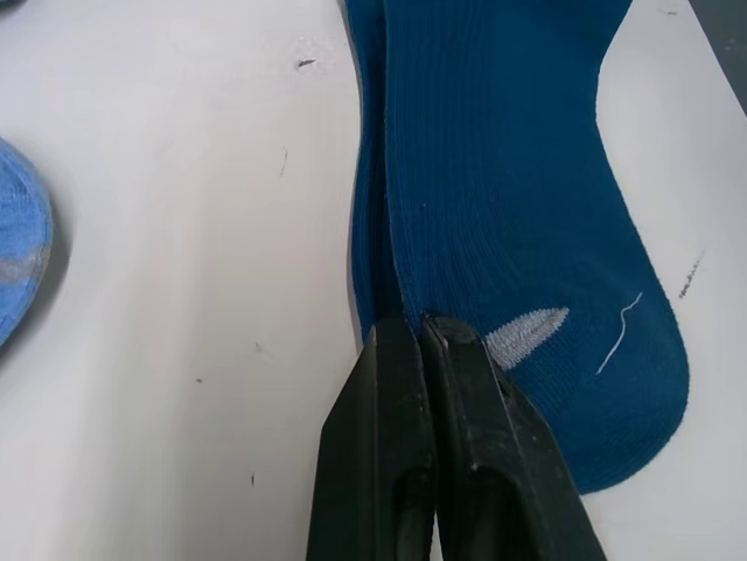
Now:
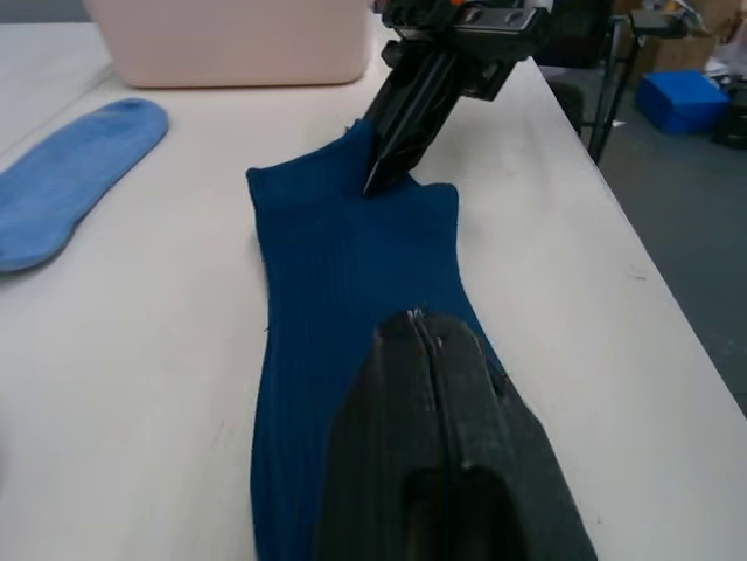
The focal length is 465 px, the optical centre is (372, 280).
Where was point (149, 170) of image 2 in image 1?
out of view
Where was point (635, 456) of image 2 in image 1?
[658, 167]
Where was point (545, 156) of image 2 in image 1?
out of view
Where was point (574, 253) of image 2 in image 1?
out of view
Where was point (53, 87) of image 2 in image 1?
out of view
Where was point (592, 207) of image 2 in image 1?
out of view
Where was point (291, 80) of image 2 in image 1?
out of view
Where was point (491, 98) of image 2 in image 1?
out of view
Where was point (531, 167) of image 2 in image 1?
out of view
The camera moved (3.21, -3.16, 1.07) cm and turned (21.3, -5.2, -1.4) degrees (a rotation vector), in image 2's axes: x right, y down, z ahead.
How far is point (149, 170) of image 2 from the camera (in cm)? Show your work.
In image 1: out of view, so can't triangulate
Depth by eye ≈ 28.8 cm
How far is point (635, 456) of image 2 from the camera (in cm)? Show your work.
In image 1: (658, 167)
Lens distortion: small
Without the rotation = (658, 167) rotated by (-21.3, 5.2, 1.4) degrees = (715, 349)
Disparity in y = 349 - 456 = -107 px
Pixels from centre = 349 - 280 = 69 px
Depth = (focal length · move down - pixels from centre · move ahead) / disparity = (465 · (-3.16) - 69 · 1.07) / (-107) = (-1469.4 - 73.83) / (-107) = -1543.23 / (-107) = 14.4 cm
